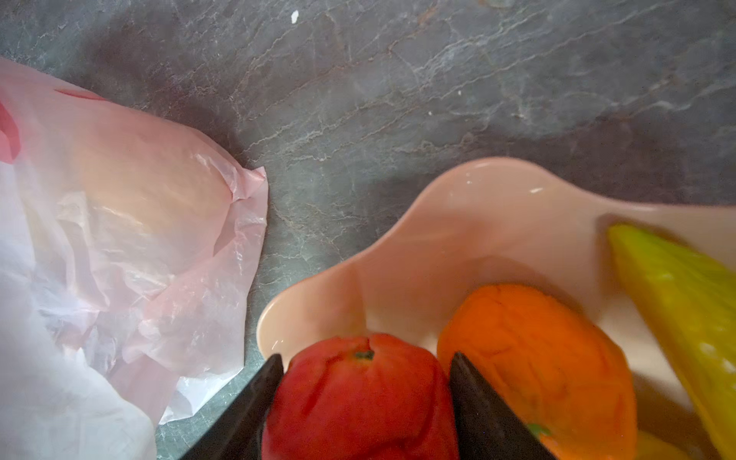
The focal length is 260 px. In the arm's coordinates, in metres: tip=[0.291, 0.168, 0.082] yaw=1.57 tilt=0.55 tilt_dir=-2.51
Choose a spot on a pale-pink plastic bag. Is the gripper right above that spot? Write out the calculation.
Pale-pink plastic bag: pixel (134, 209)
Where the gripper would land: (360, 371)
Error right in the image ~ -0.107 m
Error up in the image ~ 0.055 m
Image right, in the arm's axes = (cos(yaw), sin(yaw)) = (cos(1.57), sin(1.57)) = (0.001, 1.000)
Image up, in the arm's axes = (-sin(yaw), cos(yaw)) = (-1.000, 0.001)
Move = error right * image right + error up * image up = -0.107 * (0.001, 1.000) + 0.055 * (-1.000, 0.001) = (-0.055, -0.107) m
Target = tip + move = (0.291, 0.168) + (-0.055, -0.107) = (0.236, 0.061) m
Length of the move = sqrt((-0.055)**2 + (-0.107)**2) = 0.120 m
Lined up (within 0.02 m)? 0.120 >= 0.02, so no
